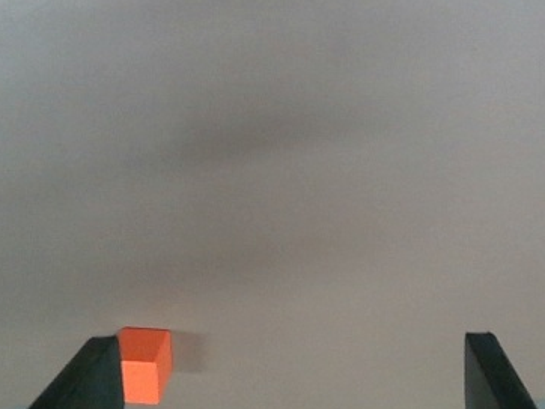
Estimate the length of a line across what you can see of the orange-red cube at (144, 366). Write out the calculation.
Physical size ≈ 6.9 cm
Opposite edges: (144, 328), (144, 403)
Apparent size = 403 − 328 = 75 px
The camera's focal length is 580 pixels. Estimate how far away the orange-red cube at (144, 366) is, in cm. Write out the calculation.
Distance from the camera = focal length × physical size / apparent size = 580 × 6.9 / 75 = 53.4 cm
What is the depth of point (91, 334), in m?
0.591
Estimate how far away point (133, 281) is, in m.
0.568
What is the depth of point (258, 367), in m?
0.598
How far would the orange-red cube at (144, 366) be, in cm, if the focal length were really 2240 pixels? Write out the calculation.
Distance from the camera = focal length × physical size / apparent size = 2240 × 6.9 / 75 = 206.1 cm
